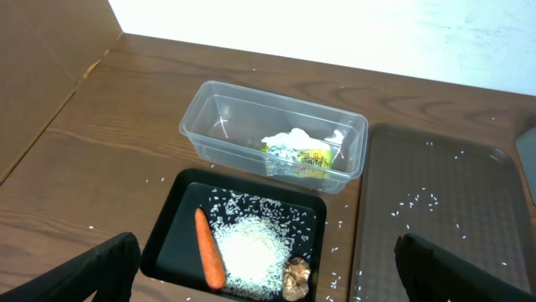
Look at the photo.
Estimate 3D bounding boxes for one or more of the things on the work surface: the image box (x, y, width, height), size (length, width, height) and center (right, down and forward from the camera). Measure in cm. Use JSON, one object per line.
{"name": "clear plastic container", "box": [179, 81, 189, 113], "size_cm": [32.3, 14.2, 9.9], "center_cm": [1.0, -2.3, 52.2]}

